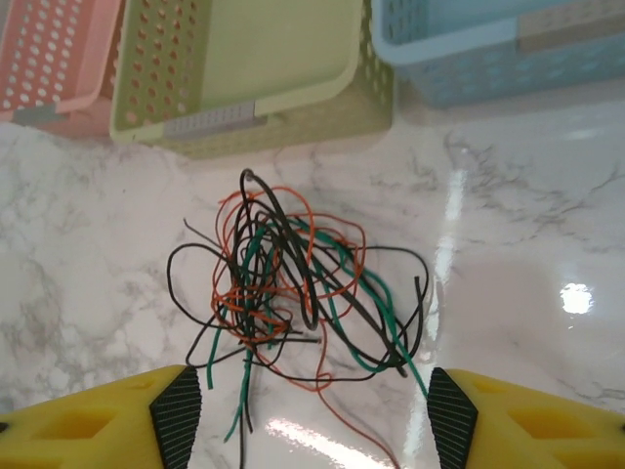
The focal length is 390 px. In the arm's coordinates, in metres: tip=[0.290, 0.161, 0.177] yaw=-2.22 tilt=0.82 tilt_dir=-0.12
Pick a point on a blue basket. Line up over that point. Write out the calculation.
Blue basket: at (463, 51)
Going straight down, the gripper lands at: (445, 349)
Gap right in the image ≈ 0.035 m
Gap up in the image ≈ 0.133 m
Image right, in the arm's axes = (cos(yaw), sin(yaw)) = (cos(-2.22), sin(-2.22)) = (-0.605, -0.797)
Image up, in the arm's axes = (-sin(yaw), cos(yaw)) = (0.797, -0.605)
Move = gap right × image right + gap up × image up = 0.035 × (-0.605, -0.797) + 0.133 × (0.797, -0.605) = (0.085, -0.108) m
Target = tip + move = (0.290, 0.161) + (0.085, -0.108) = (0.375, 0.053) m
Distance to move = √(0.085² + (-0.108)²) = 0.137 m
Lined up to begin with (within 0.02 m)? 0.137 ≥ 0.02, so no
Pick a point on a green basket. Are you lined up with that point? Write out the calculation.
Green basket: at (222, 77)
Going straight down, the gripper lands at: (445, 349)
Gap right in the image ≈ -0.180 m
Gap up in the image ≈ 0.241 m
Image right, in the arm's axes = (cos(yaw), sin(yaw)) = (cos(-2.22), sin(-2.22)) = (-0.605, -0.797)
Image up, in the arm's axes = (-sin(yaw), cos(yaw)) = (0.797, -0.605)
Move = gap right × image right + gap up × image up = -0.180 × (-0.605, -0.797) + 0.241 × (0.797, -0.605) = (0.301, -0.002) m
Target = tip + move = (0.290, 0.161) + (0.301, -0.002) = (0.591, 0.159) m
Distance to move = √(0.301² + (-0.002)²) = 0.301 m
Lined up (within 0.02 m)? 0.301 ≥ 0.02, so no
